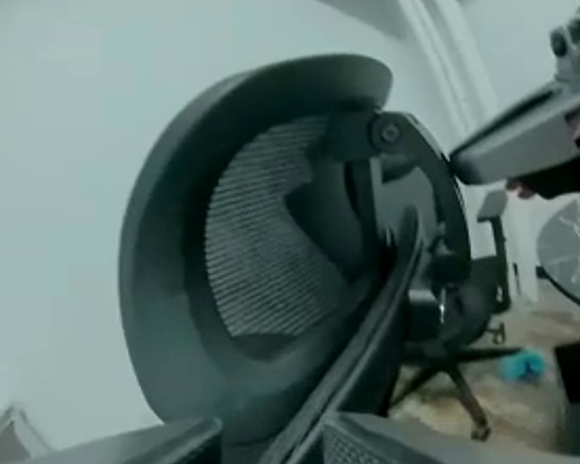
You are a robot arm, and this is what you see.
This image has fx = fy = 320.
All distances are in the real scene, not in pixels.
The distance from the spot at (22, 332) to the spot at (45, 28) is 134.1 centimetres.
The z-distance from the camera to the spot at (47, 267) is 105.9 centimetres.
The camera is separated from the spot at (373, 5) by 165.0 centimetres.
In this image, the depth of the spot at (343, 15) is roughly 157.8 centimetres.
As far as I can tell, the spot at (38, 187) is 106.0 centimetres from the camera.
